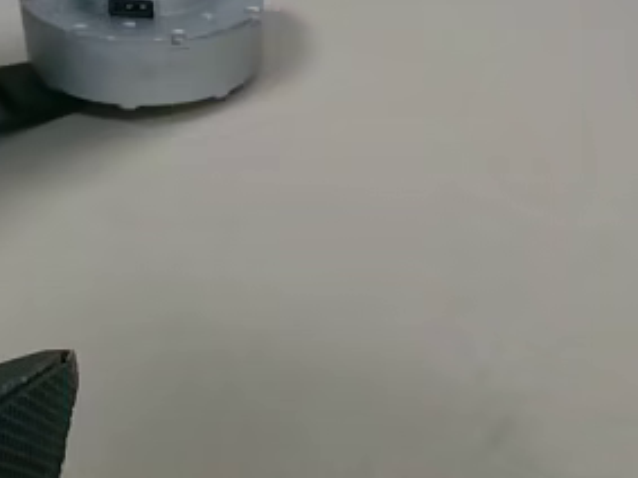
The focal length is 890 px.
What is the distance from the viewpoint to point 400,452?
19.9 centimetres

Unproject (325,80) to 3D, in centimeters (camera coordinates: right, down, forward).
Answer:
(0.2, -5.9, 33.7)

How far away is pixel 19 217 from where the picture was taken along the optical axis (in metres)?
0.291

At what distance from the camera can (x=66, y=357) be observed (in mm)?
99

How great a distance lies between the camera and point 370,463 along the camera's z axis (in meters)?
0.198

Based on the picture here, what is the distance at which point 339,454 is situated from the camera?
0.658ft

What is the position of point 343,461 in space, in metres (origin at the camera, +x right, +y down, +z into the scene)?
(0.005, 0.050, 0.199)

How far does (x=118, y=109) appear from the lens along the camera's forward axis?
0.342m

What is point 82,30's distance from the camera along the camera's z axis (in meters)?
0.297

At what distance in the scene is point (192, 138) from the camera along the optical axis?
0.318m

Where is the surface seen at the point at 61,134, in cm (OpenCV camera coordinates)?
(-9.7, -3.9, 33.2)

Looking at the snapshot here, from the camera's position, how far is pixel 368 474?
0.196m
